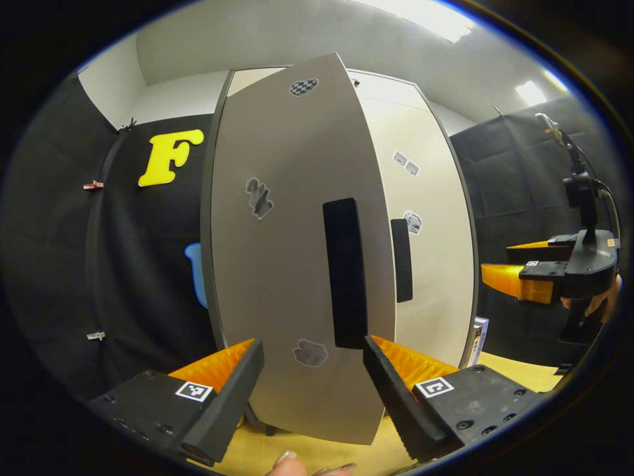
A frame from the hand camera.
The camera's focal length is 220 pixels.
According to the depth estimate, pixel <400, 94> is thirty-nine centimetres from the camera.
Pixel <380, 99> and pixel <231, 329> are sixty centimetres apart.
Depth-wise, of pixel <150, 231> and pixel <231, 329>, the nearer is pixel <231, 329>.
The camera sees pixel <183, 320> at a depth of sixty-four centimetres.
